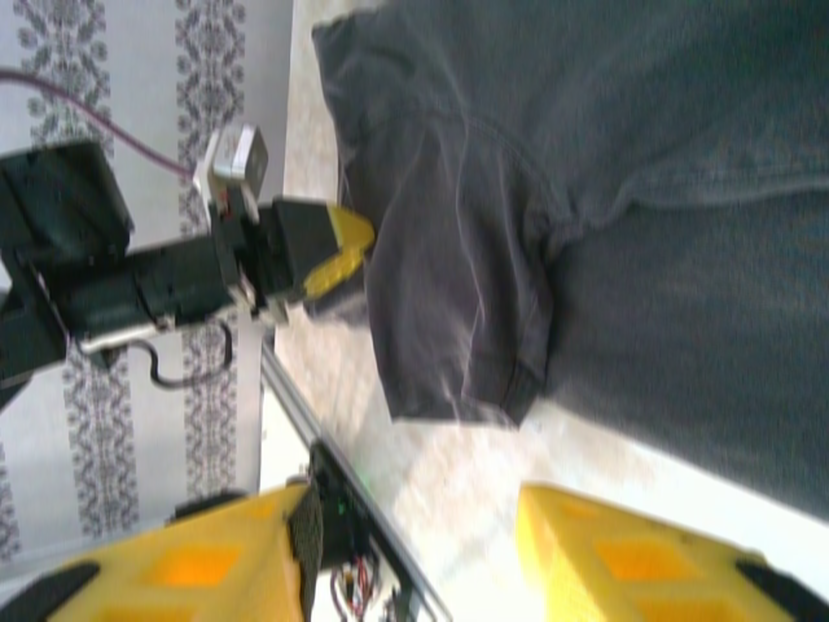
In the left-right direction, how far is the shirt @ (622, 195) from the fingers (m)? 0.079 right
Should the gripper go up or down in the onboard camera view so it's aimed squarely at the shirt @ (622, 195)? up
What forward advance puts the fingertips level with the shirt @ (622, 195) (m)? 0.126
